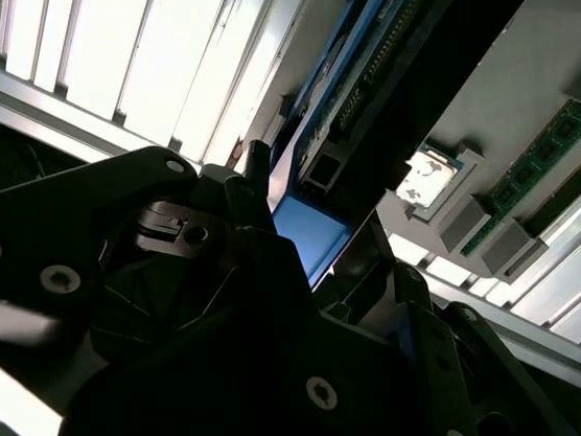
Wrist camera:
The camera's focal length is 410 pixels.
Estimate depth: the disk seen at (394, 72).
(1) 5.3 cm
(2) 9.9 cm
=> 2
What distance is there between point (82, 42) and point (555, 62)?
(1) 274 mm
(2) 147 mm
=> 1
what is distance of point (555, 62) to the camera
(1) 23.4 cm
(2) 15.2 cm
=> 1
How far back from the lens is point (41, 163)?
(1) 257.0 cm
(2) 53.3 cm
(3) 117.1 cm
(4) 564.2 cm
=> 3
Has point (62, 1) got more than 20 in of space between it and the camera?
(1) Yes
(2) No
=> 2
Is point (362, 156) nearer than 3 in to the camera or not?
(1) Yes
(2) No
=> 2
